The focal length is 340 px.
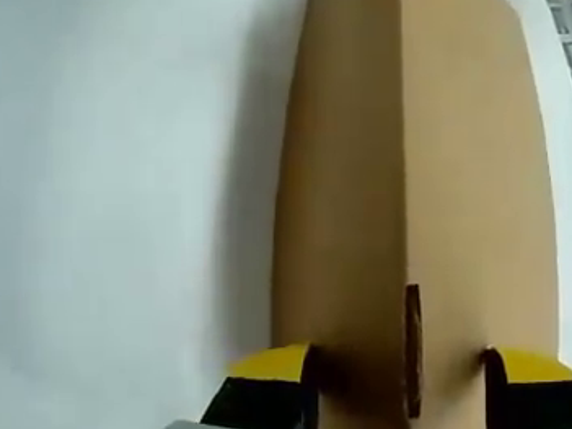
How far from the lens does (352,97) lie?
0.432 feet

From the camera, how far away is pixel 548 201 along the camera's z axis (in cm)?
16.3

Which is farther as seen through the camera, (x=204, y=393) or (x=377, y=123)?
(x=204, y=393)

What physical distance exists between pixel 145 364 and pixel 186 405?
0.093 feet

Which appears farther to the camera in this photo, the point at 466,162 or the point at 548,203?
the point at 548,203

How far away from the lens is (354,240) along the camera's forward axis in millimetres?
116

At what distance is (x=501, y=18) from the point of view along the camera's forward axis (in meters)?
0.171

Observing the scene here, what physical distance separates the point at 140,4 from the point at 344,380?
0.679ft

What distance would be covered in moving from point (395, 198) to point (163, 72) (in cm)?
13.6

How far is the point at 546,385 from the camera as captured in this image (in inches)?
2.50

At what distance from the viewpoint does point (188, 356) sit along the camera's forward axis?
15.4cm

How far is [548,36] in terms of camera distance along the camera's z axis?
62.7cm

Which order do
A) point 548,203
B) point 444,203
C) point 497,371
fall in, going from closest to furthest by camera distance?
point 497,371
point 444,203
point 548,203

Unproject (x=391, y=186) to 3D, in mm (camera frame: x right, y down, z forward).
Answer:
(33, -9, 104)

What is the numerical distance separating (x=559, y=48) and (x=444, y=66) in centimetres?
101.7

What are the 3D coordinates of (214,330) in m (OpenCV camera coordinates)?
(-0.038, 0.056, 0.163)

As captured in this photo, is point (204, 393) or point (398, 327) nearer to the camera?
point (398, 327)

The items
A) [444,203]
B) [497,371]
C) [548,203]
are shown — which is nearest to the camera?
[497,371]

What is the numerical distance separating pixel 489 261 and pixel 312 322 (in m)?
0.075

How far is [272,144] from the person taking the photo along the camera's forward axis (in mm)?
192

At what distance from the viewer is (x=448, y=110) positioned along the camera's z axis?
11.8 cm

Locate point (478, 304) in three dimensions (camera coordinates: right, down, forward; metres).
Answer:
(0.069, 0.035, 0.110)

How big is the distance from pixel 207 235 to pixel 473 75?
0.149 meters
